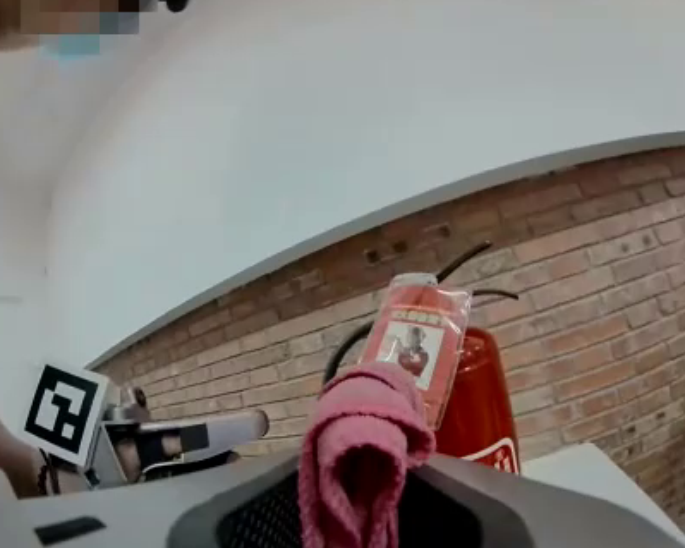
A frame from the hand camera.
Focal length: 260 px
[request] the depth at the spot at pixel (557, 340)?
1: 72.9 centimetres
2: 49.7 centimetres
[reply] 2: 49.7 centimetres
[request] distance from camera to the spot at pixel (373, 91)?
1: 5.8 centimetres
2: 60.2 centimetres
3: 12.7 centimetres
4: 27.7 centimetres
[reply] 2: 60.2 centimetres
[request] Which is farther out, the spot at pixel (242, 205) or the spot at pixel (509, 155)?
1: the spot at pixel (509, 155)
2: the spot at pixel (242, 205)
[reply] 2: the spot at pixel (242, 205)
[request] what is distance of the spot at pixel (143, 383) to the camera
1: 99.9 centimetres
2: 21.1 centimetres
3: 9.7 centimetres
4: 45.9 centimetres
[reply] 1: 99.9 centimetres
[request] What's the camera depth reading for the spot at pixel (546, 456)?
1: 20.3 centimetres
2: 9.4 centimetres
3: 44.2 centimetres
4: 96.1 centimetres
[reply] 3: 44.2 centimetres
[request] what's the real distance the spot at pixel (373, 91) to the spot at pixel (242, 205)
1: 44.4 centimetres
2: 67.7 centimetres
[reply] 1: 44.4 centimetres
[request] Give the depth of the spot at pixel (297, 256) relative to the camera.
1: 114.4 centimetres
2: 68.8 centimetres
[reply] 2: 68.8 centimetres
